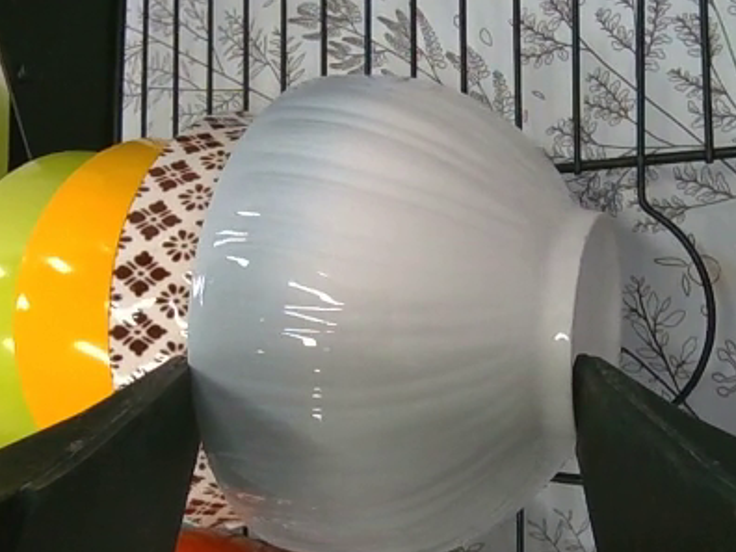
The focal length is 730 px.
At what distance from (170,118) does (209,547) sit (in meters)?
0.189

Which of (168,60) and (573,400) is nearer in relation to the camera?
(573,400)

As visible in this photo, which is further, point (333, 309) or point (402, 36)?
point (402, 36)

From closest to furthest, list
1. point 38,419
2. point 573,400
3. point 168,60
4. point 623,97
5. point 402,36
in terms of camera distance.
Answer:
point 573,400
point 38,419
point 623,97
point 402,36
point 168,60

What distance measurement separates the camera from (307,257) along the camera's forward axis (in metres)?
0.134

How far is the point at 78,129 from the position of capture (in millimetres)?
284

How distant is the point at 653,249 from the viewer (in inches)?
8.60

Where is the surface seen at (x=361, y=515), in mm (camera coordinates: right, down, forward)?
(-1, 47, 142)

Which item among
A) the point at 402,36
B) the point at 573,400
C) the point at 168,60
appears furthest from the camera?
the point at 168,60

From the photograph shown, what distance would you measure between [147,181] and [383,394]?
0.077 m

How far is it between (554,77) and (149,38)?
0.628 ft

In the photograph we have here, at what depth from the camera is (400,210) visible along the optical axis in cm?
13.6

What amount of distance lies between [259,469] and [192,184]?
0.066 metres

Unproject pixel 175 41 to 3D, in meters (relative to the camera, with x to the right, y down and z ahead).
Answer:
(-0.084, -0.103, 0.323)

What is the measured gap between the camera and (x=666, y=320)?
0.216 m

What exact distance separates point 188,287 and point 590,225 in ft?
0.280

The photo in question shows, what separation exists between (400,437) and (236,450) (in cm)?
3.2

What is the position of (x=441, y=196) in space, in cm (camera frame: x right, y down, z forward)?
(1.4, -1.5, 13.8)

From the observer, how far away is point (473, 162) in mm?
145

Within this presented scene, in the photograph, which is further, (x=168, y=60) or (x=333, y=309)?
(x=168, y=60)

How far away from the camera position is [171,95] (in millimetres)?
324

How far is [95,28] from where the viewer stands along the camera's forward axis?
0.958ft

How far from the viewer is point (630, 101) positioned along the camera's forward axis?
22.3 centimetres
